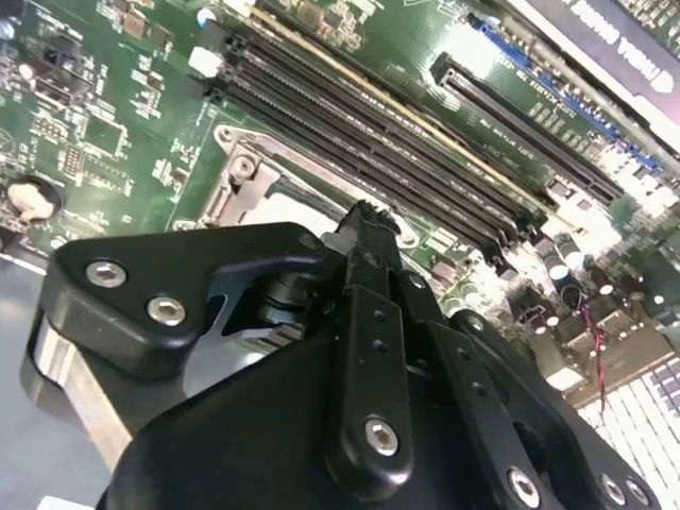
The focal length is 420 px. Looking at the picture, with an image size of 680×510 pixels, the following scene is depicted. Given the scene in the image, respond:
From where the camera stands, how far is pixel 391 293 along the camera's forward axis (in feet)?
0.39

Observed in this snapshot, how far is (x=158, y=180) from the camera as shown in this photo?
18.9cm

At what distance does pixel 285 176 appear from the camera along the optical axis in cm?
18.0

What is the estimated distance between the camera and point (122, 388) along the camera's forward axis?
2.61 inches

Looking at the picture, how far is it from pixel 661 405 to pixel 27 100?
0.30 metres

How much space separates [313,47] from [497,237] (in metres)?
0.11

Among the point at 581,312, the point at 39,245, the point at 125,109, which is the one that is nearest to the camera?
the point at 125,109

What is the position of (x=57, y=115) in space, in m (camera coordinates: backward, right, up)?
(-0.174, -0.117, 0.058)

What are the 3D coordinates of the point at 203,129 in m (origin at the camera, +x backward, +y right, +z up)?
(-0.173, -0.055, 0.051)

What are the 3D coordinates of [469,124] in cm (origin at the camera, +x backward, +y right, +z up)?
(-16.4, 5.1, 5.0)

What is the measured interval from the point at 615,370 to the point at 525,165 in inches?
4.44

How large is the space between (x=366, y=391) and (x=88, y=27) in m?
0.17

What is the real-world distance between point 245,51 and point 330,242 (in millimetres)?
78

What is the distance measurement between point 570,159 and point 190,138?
0.15 metres

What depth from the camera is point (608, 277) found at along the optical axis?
204mm

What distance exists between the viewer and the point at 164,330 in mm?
67

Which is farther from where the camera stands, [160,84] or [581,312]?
[581,312]

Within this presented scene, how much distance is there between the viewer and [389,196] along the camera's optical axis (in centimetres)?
18.4

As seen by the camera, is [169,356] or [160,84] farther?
[160,84]

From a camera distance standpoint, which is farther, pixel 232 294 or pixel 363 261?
pixel 363 261

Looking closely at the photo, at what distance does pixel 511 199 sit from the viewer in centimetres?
18.1

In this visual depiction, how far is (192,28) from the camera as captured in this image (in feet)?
0.49

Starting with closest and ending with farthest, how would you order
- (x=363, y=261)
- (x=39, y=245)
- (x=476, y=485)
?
(x=476, y=485), (x=363, y=261), (x=39, y=245)
